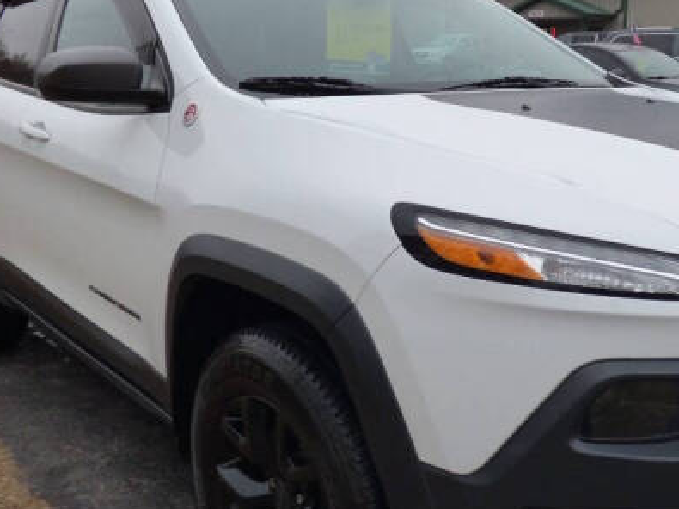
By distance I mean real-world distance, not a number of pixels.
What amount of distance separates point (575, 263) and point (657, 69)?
1165cm

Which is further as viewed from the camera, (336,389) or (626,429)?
(336,389)

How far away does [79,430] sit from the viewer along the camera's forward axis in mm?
3584

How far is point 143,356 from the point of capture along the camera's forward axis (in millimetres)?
2629

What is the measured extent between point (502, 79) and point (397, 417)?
1.43 metres

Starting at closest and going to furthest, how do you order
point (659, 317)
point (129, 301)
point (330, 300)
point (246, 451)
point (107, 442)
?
point (659, 317) → point (330, 300) → point (246, 451) → point (129, 301) → point (107, 442)

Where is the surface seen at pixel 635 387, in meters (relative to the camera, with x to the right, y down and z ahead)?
(0.51, 0.23, 1.49)

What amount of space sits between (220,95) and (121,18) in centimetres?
74

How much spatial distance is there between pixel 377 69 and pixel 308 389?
1.12 metres

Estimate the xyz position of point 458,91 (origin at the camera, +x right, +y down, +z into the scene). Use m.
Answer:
(0.34, -0.47, 2.54)

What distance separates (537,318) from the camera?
1.52m

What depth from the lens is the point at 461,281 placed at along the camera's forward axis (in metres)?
1.59

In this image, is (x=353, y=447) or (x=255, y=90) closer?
(x=353, y=447)

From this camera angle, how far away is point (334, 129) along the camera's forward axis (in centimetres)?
200

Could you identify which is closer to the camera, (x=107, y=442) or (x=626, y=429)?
(x=626, y=429)

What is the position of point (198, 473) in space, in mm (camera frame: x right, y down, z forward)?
(-364, 576, 2403)

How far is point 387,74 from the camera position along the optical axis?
2597 millimetres

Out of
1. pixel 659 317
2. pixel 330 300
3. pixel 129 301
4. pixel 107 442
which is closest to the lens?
pixel 659 317

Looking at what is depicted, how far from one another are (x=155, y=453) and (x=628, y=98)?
209 cm

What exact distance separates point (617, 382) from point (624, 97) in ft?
4.87

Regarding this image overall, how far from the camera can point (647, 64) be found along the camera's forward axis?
12.2m

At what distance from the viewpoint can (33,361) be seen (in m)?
4.37

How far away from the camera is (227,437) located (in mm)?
2263
